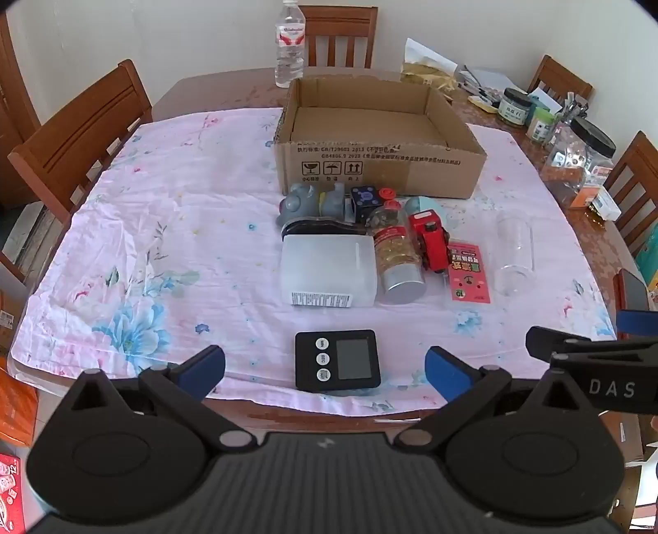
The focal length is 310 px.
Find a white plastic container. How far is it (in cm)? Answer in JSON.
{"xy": [332, 271], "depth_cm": 25.6}
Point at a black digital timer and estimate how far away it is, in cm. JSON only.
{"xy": [330, 360], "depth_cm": 24.4}
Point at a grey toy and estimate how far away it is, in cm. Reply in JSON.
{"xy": [302, 201], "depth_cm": 30.8}
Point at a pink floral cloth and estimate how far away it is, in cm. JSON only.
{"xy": [165, 265], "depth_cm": 29.8}
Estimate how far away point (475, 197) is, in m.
0.378
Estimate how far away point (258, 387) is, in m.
0.232
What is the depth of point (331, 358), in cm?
24.5
